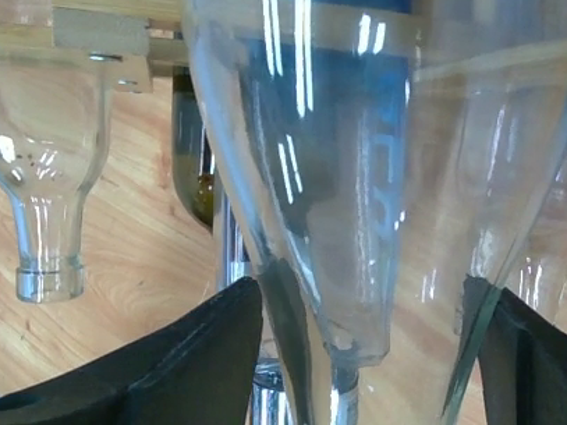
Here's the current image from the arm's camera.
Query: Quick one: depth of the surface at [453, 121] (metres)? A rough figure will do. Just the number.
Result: 0.11
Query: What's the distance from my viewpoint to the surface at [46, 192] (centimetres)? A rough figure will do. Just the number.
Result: 30
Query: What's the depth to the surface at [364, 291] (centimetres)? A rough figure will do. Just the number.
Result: 11
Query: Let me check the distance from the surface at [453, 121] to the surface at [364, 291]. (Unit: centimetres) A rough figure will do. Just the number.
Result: 4
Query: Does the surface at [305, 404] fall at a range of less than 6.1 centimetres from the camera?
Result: No.
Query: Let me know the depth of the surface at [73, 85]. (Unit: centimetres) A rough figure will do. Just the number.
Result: 29
